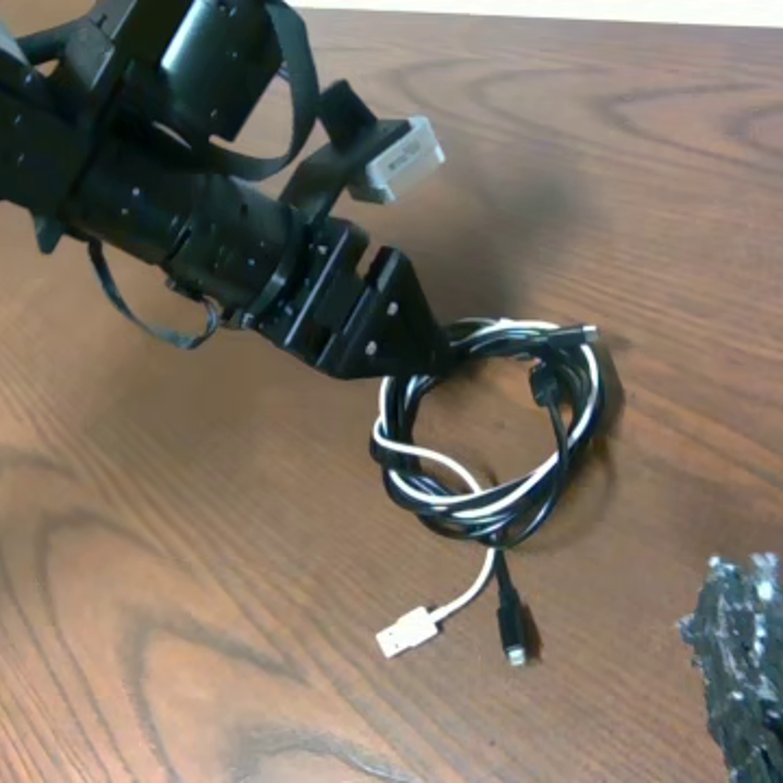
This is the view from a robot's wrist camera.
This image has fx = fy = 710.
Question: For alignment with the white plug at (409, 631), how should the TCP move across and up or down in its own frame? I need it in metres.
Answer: Aligning the claw with the white plug at (409, 631) in the gripper's own frame takes 0.039 m to the right and 0.167 m down.

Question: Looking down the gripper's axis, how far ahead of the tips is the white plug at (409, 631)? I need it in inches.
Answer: Roughly 7.0 in.

